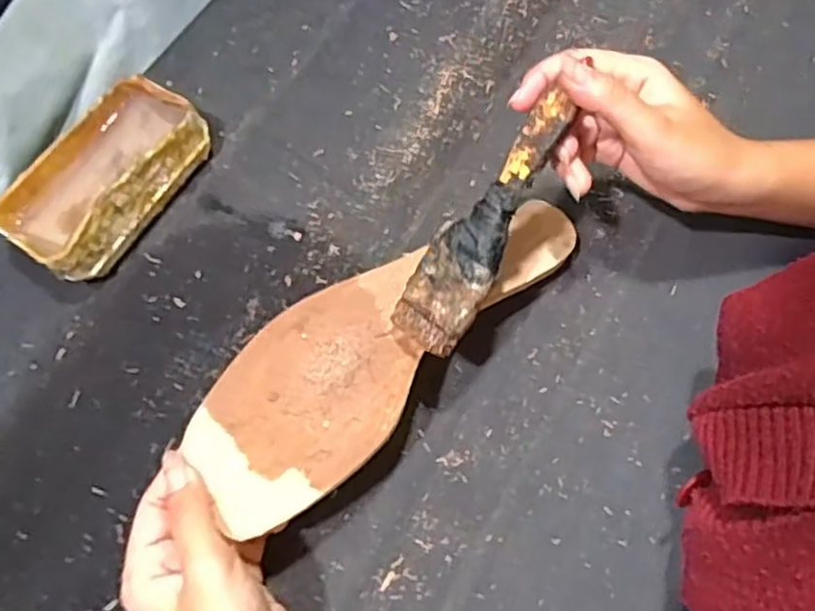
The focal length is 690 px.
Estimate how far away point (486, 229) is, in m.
0.329
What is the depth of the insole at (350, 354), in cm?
36.4
